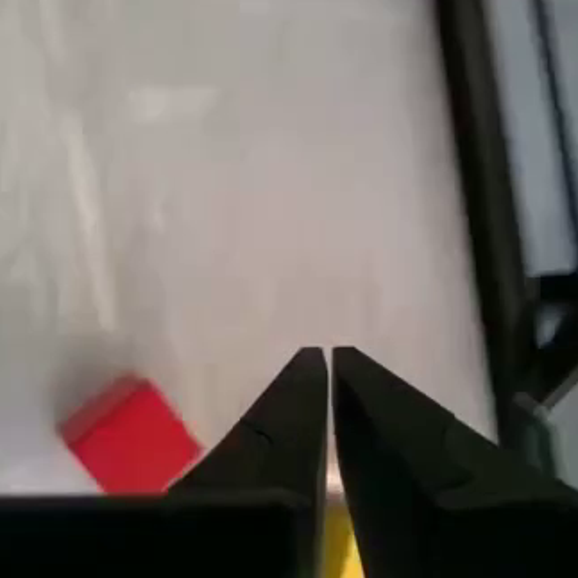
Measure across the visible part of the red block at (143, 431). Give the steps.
Physical size ≈ 3.1 cm
Endpoints: (90, 471), (172, 410)
Size in the image = sqrt((172 - 90)^2 + (471 - 410)^2) = 102 px
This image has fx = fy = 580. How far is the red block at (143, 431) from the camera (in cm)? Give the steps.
Distance = focal length * physical size / size in the image = 580 * 3.1 / 102 = 17.6 cm
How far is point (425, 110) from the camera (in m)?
0.27
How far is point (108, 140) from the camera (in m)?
0.21
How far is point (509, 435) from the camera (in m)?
0.27
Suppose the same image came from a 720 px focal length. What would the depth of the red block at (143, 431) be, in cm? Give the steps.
Distance = focal length * physical size / size in the image = 720 * 3.1 / 102 = 21.9 cm
